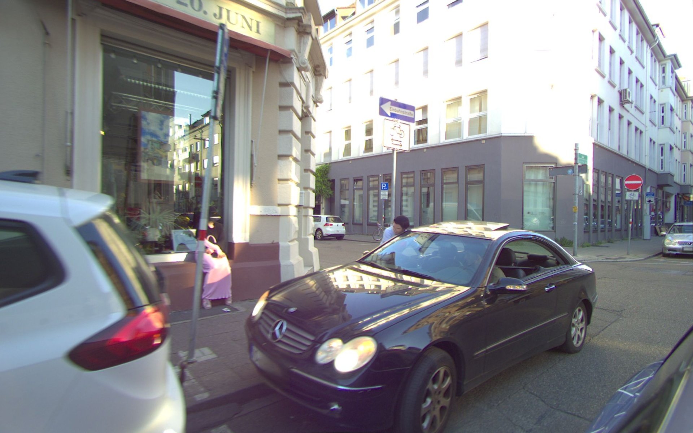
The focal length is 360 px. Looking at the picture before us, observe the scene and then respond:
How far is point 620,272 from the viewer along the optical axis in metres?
8.90

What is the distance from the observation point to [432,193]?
68.2 ft

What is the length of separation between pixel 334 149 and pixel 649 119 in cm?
2330

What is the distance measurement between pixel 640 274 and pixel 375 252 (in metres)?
8.40

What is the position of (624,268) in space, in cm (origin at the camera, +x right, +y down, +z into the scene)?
(780, 148, 988)

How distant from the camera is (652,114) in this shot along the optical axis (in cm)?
2677

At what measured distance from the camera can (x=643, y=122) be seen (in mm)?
25075

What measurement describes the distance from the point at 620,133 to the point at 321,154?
1940cm

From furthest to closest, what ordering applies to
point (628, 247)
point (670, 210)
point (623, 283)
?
1. point (670, 210)
2. point (628, 247)
3. point (623, 283)

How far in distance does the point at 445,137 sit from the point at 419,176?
2.54 m

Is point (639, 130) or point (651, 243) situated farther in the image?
point (639, 130)

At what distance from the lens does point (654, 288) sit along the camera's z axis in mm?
7064

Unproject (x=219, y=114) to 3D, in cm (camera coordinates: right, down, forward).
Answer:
(-125, -97, 369)

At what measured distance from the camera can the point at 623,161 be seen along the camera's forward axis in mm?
21764

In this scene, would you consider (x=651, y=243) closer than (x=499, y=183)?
No

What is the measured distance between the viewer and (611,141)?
65.2ft

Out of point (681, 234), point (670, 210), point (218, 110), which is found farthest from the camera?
point (670, 210)

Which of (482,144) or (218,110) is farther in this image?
(482,144)

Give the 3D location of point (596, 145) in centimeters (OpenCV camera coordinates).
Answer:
(1289, -325, 1817)

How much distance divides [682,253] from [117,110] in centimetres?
2099

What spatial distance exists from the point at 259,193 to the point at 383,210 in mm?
17285

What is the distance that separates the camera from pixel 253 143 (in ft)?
19.3

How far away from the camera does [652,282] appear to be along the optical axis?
776 cm
